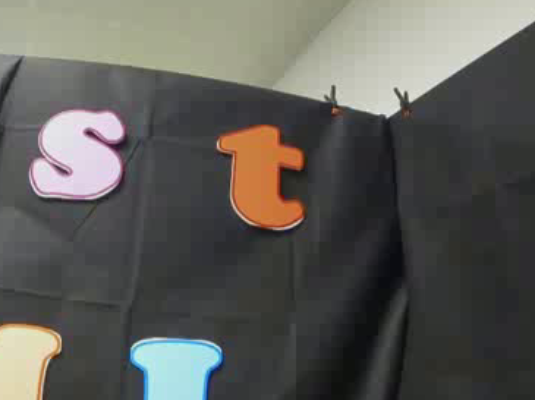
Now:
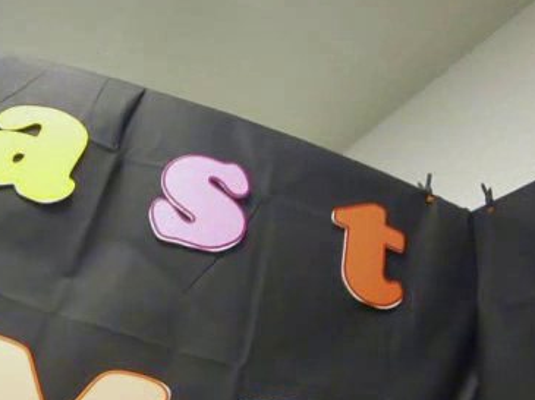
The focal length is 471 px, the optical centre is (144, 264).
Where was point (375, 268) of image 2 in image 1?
[270, 190]
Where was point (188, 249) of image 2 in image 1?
[67, 201]
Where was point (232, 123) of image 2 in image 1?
[107, 72]
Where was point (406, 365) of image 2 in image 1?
[316, 285]
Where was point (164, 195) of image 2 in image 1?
[42, 155]
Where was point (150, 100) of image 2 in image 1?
[26, 67]
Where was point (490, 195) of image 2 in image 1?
[405, 99]
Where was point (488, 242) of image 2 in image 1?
[406, 147]
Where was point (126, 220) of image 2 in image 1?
[10, 185]
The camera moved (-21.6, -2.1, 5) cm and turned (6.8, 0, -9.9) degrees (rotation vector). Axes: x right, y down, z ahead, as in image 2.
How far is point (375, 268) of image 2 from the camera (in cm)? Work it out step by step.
In image 1: (270, 190)
Lens distortion: too large to triangulate
Depth by eye ≈ 94.6 cm
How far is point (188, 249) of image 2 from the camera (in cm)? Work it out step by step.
In image 1: (67, 201)
Lens distortion: too large to triangulate
Depth by eye ≈ 85.8 cm
